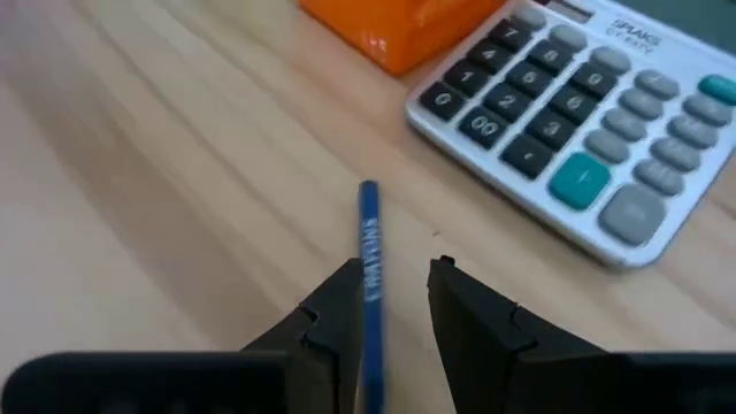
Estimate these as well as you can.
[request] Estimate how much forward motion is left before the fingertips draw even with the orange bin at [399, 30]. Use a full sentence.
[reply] Moving straight along its axis, the tool tip reaches the level of the orange bin at [399, 30] after 84 mm.
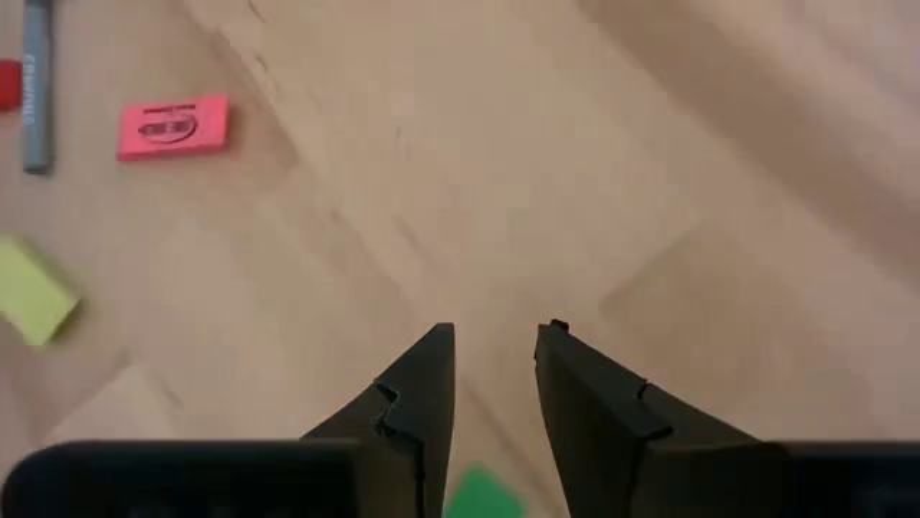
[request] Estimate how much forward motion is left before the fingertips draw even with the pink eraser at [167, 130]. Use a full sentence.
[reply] Moving straight along its axis, the tool tip reaches the level of the pink eraser at [167, 130] after 84 mm.
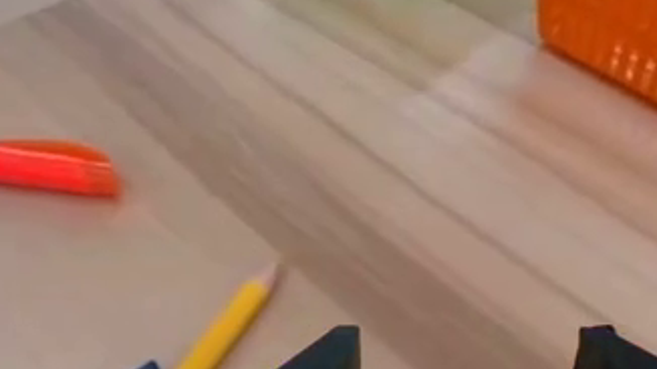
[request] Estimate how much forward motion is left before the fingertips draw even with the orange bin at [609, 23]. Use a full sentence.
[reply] Moving straight along its axis, the tool tip reaches the level of the orange bin at [609, 23] after 156 mm.
